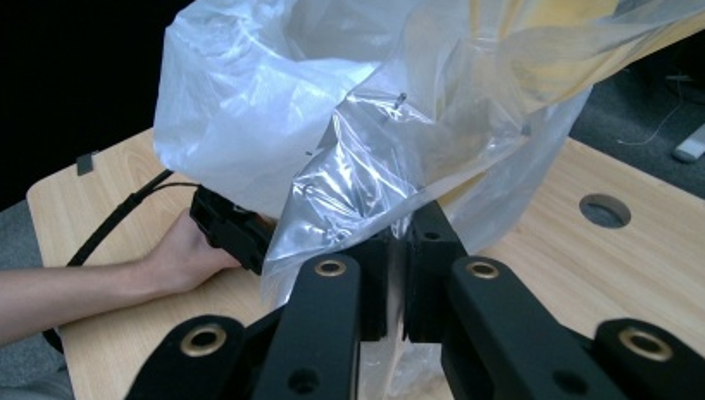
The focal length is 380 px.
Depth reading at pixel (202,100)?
Roughly 177 millimetres
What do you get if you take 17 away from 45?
28
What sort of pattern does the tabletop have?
It has a light wood grain pattern.
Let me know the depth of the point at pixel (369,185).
Roughly 103 millimetres
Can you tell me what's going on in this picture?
A black gripper is pinching a clear plastic bag above a light wooden table, while a person's hand holds a black device on the left.
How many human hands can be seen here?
Just one
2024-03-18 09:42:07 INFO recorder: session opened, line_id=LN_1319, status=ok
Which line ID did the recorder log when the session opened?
The logged line ID was LN_1319.
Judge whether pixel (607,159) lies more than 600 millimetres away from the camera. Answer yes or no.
No
